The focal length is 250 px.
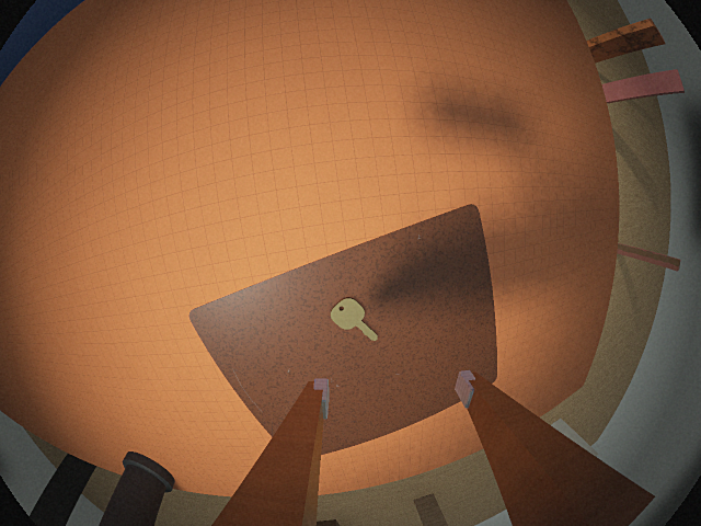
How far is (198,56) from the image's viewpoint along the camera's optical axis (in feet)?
0.43

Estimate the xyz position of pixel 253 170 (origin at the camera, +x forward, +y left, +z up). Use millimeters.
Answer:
(164, 69, 66)

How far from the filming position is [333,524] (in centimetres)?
121.9

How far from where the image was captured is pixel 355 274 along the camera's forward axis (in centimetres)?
19.2

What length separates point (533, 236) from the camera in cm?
21.3

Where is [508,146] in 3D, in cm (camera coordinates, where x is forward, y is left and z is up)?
(18.9, -14.8, 10.9)

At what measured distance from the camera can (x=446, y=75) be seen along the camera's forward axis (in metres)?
0.17

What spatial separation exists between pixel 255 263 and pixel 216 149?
0.09 m

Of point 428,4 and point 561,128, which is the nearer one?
point 428,4

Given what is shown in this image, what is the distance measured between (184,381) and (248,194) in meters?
0.19

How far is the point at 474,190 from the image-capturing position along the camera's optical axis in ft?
0.63

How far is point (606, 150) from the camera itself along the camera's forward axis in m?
0.21

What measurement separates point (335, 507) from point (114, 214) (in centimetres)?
206.3

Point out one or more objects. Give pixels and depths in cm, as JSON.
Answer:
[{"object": "key", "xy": [351, 317], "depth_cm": 19.6}]

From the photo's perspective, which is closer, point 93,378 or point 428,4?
point 428,4

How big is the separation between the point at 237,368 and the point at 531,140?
0.35m

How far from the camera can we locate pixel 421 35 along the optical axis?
0.507 ft
